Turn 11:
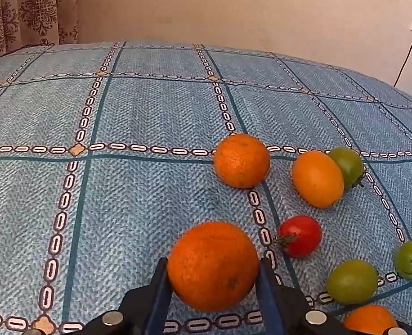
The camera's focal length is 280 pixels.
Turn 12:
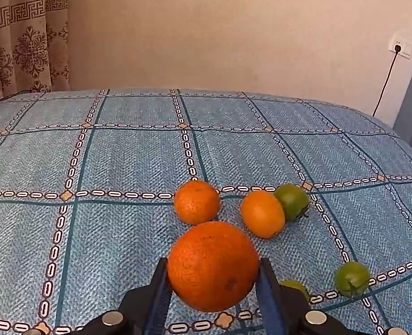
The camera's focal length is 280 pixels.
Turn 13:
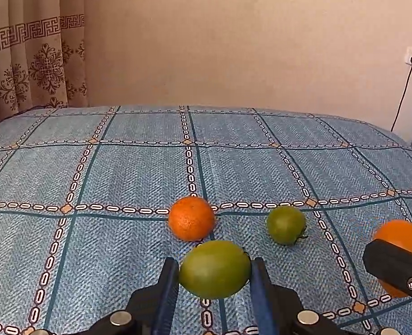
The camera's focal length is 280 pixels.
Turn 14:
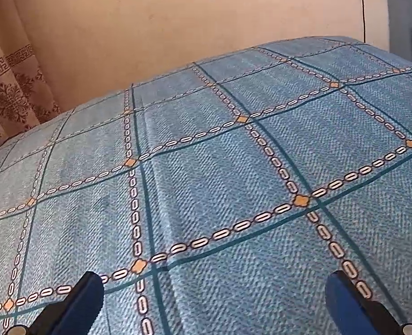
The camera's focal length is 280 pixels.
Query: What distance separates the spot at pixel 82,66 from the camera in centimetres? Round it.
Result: 104
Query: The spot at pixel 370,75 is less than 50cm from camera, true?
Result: yes
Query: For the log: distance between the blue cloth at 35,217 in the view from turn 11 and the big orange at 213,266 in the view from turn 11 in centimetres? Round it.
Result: 12
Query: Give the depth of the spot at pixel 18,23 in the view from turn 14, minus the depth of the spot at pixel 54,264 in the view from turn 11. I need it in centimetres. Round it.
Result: 66
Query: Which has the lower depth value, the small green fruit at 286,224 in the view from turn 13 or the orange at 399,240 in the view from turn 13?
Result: orange
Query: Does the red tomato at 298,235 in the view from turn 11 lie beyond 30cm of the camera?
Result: no
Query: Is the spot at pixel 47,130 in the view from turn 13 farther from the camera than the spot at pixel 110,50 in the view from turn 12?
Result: no
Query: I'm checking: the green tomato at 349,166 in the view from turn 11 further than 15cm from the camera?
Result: yes
